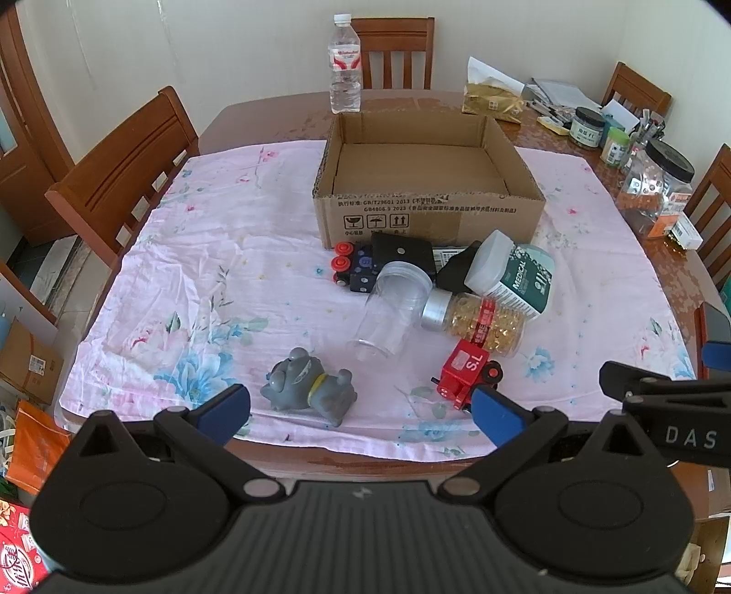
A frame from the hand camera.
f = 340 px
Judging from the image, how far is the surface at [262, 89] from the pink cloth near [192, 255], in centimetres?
123.9 cm

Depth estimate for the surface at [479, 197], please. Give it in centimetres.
31.9 cm

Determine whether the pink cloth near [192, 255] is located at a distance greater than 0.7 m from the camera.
Nope

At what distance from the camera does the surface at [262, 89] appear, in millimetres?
1227 mm

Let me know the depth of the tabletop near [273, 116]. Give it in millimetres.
641 mm

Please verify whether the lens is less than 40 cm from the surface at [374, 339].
Yep

